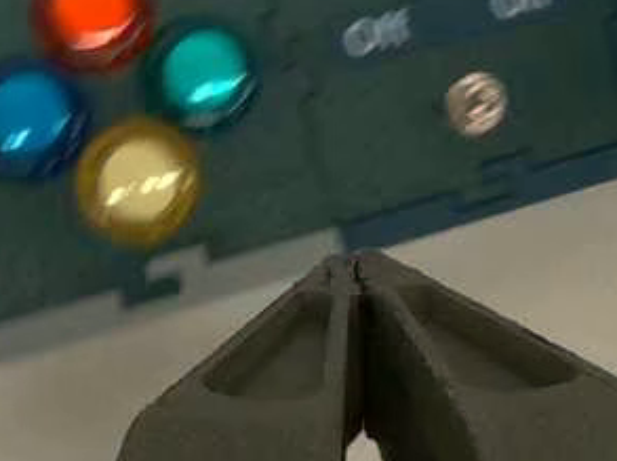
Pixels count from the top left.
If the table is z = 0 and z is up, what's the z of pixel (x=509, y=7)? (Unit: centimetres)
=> Its height is 8.7 centimeters.
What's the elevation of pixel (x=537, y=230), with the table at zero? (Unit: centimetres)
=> It's 0.0 centimeters up.
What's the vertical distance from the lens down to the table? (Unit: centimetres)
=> The camera is at 33.6 centimeters.
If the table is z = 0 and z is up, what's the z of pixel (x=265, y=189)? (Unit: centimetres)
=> Its height is 8.7 centimeters.
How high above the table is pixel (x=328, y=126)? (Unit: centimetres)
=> Its height is 8.7 centimeters.
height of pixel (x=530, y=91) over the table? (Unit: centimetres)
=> It's 8.7 centimeters up.
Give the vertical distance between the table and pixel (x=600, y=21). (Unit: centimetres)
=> It's 8.7 centimeters up.
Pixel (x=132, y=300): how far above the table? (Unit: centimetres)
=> It's 8.7 centimeters up.
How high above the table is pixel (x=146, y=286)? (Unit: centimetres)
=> It's 8.7 centimeters up.
